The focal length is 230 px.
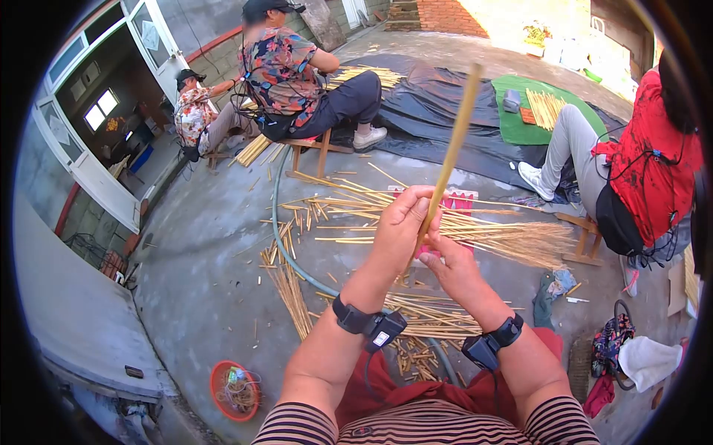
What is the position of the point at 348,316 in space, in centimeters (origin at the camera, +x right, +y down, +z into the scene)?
(-1.8, 12.5, 28.5)

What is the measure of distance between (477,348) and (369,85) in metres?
1.07

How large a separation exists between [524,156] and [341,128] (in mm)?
1195

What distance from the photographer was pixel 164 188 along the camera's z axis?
168.6 centimetres

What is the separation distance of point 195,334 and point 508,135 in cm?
202.8

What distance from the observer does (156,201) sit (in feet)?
5.33

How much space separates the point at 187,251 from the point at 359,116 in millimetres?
1374

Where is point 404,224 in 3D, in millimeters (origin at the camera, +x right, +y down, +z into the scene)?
(50, 3, 267)

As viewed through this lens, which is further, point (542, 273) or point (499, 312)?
point (542, 273)

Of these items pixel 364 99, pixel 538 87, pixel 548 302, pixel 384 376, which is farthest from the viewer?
pixel 538 87

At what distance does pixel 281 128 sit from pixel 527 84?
65.76 inches

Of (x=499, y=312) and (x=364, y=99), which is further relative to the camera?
(x=364, y=99)

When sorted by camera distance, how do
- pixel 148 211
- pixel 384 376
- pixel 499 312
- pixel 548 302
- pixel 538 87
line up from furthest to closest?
pixel 148 211
pixel 538 87
pixel 548 302
pixel 384 376
pixel 499 312

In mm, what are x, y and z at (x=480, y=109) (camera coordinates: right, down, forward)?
(727, -689, 1139)

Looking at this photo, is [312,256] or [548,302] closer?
[548,302]

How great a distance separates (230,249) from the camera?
3.599 feet

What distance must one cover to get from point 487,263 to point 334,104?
3.127 ft

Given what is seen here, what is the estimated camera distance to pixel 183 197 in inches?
59.45

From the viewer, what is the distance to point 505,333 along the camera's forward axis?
0.818 ft

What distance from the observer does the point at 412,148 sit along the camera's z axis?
4.015ft

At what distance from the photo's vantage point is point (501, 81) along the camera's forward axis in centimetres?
114.8

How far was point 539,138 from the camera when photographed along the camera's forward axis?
875 millimetres

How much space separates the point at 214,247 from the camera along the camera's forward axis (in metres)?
1.15
